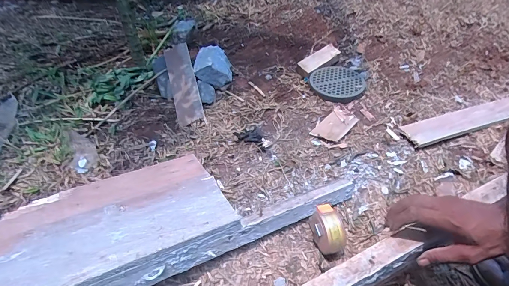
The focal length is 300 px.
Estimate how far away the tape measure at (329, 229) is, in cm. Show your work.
Opposite edges: (321, 204), (334, 254)
Actual size ≈ 9.4 cm
Size in the image = sqrt((334 - 321)^2 + (254 - 204)^2) = 52 px
Depth = focal length * actual size / size in the image = 300 * 9.4 / 52 = 54.2 cm
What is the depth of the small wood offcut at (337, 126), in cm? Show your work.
Opposite edges: (309, 133), (359, 119)
Actual size ≈ 13.5 cm
Size in the image = sqrt((359 - 309)^2 + (133 - 119)^2) = 52 px
Depth = focal length * actual size / size in the image = 300 * 13.5 / 52 = 77.9 cm
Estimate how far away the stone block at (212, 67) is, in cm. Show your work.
Opposite edges: (215, 45), (215, 88)
Actual size ≈ 13.4 cm
Size in the image = 88 - 45 = 43 px
Depth = focal length * actual size / size in the image = 300 * 13.4 / 43 = 93.5 cm
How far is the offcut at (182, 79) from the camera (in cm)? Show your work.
Opposite edges: (174, 45), (192, 122)
Actual size ≈ 23.4 cm
Size in the image = sqrt((192 - 174)^2 + (122 - 45)^2) = 79 px
Depth = focal length * actual size / size in the image = 300 * 23.4 / 79 = 88.9 cm
